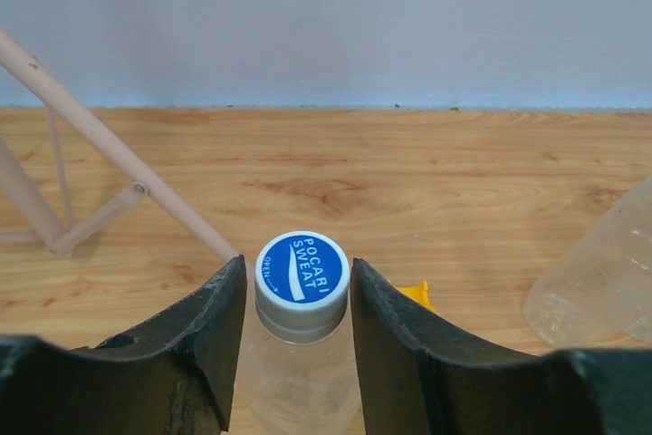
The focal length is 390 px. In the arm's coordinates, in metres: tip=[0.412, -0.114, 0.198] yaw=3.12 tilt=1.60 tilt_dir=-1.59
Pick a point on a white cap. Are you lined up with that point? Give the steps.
White cap: pixel (302, 265)
Where the gripper would land if lowered vertically: (292, 406)
Error right in the image ≈ 0.000 m
Error up in the image ≈ -0.018 m (as if seen from straight overhead; perspective puts the point's pixel above the landing spot)
Image right, in the arm's axes = (cos(yaw), sin(yaw)) = (cos(3.12), sin(3.12)) = (-1.000, 0.022)
Image up, in the arm's axes = (-sin(yaw), cos(yaw)) = (-0.022, -1.000)
Move = error right · image right + error up · image up = 0.000 · (-1.000, 0.022) + (-0.018) · (-0.022, -1.000) = (0.000, 0.018) m
New position = tip + move = (0.412, -0.114) + (0.000, 0.018) = (0.412, -0.096) m
Length of the move = √(0.000² + 0.018²) = 0.018 m
Lined up (within 0.02 m)? 0.018 < 0.02, so yes
